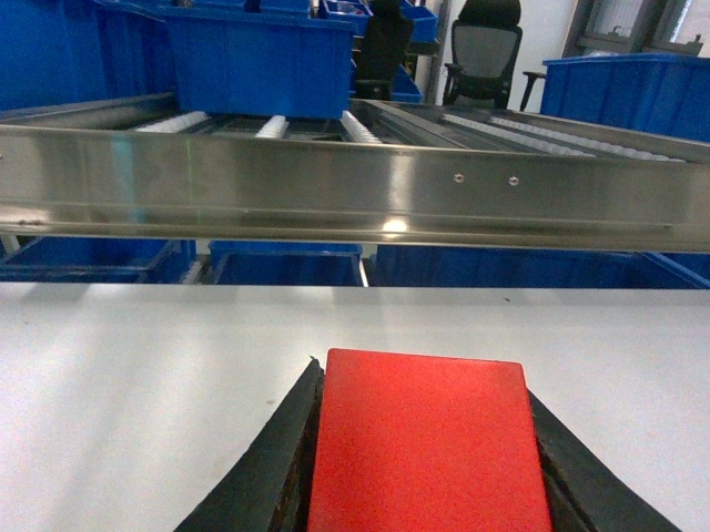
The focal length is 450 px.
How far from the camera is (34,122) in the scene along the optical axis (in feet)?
1.428

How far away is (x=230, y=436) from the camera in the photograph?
13.54 inches

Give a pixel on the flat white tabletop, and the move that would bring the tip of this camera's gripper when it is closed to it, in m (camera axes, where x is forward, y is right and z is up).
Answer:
(134,367), offset (0.295, -0.215, -0.060)

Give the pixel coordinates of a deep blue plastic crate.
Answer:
[261,61]

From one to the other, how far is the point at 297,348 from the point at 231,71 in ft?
2.086

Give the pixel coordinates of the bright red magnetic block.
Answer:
(427, 444)

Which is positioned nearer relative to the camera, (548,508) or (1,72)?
(548,508)

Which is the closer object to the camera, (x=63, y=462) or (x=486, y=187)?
(x=63, y=462)

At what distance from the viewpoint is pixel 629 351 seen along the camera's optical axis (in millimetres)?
476

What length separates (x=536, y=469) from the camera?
67 millimetres

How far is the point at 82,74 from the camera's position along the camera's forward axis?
0.684 meters

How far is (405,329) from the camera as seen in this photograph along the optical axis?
476 millimetres

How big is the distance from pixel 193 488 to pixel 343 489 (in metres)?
0.290

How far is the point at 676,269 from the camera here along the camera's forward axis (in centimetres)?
84.5

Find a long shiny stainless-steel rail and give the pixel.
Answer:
(334, 183)

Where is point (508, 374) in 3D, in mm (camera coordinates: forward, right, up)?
(78, 25, -17)

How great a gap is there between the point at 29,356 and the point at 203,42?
0.642 m

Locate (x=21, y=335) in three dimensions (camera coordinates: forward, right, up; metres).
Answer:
(0.419, -0.326, -0.057)

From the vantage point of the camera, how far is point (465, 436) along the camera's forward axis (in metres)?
0.071

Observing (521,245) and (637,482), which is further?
(521,245)

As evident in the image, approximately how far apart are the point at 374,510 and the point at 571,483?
0.029 m
